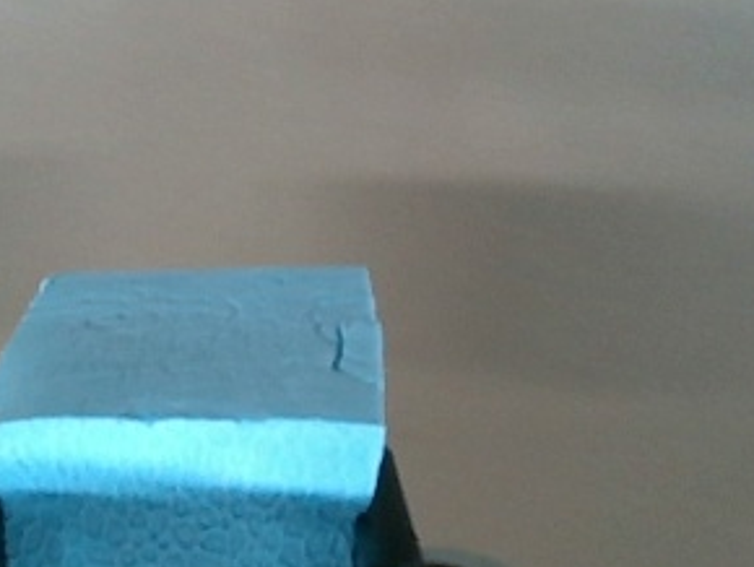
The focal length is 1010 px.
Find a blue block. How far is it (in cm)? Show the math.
Pixel: (175, 430)
Endpoints: (6, 517), (354, 517)
Apparent span = 354 − 6 = 348 px
Physical span ≈ 4.7 cm
Distance from the camera = focal length × physical span / apparent span = 1010 × 4.7 / 348 = 13.6 cm
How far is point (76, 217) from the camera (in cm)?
34.7
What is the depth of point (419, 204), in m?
0.340
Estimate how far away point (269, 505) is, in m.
0.136
